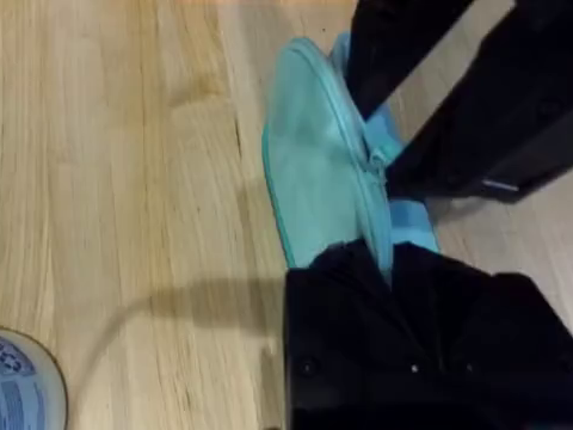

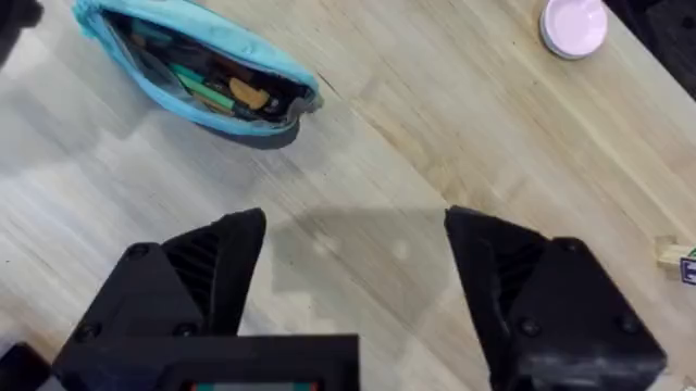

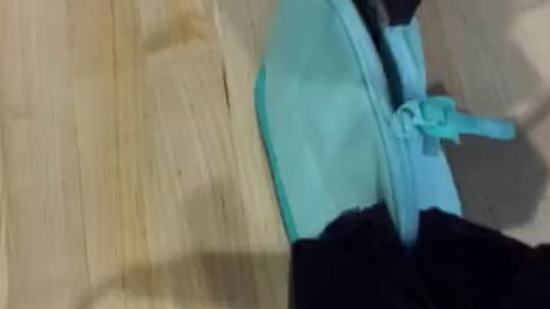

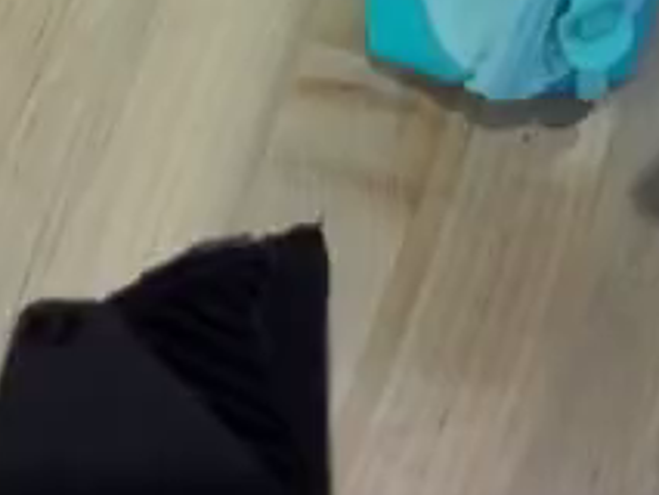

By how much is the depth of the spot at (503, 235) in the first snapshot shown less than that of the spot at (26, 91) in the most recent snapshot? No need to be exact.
5 cm.
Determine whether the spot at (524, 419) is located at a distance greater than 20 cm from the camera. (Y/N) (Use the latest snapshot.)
Y.
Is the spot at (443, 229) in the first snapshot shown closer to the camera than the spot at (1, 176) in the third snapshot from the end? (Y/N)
Y.
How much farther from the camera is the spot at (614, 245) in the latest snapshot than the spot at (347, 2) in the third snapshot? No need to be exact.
10 cm.
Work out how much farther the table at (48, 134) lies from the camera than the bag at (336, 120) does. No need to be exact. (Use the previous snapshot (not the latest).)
10 cm.
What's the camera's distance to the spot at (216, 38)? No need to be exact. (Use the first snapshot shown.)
32 cm.
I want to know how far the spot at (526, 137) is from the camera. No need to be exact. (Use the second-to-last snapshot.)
29 cm.
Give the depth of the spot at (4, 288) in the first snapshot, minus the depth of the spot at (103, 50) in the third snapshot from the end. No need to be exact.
-13 cm.
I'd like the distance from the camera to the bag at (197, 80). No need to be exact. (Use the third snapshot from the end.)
39 cm.
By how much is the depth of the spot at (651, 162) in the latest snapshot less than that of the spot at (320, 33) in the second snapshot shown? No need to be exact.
13 cm.
